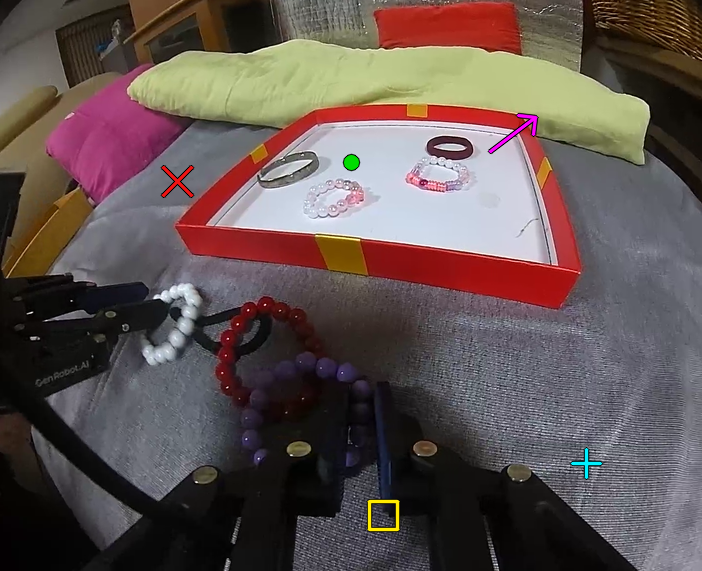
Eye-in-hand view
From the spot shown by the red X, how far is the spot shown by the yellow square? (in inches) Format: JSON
{"estimate_in": 17.0}
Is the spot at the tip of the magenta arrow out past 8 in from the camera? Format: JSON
{"estimate": true}
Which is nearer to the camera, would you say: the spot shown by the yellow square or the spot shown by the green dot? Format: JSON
{"estimate": "spot shown by the yellow square"}
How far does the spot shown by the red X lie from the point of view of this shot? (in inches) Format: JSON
{"estimate_in": 14.0}
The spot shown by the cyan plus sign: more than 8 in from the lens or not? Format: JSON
{"estimate": false}
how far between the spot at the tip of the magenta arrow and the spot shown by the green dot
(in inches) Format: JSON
{"estimate_in": 9.8}
